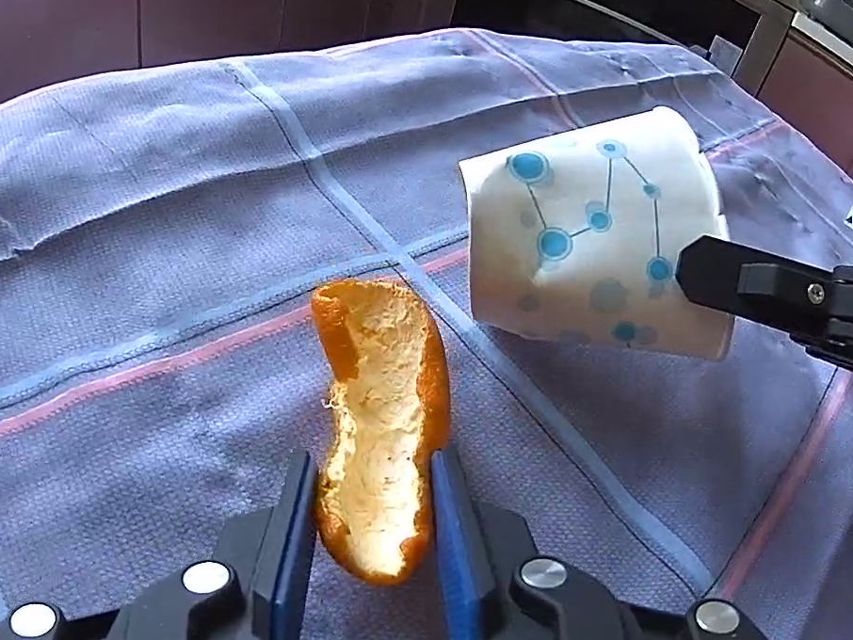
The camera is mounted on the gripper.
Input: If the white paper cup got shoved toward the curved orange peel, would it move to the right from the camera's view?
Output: No
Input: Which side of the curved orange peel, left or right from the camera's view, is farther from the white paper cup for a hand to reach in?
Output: Left
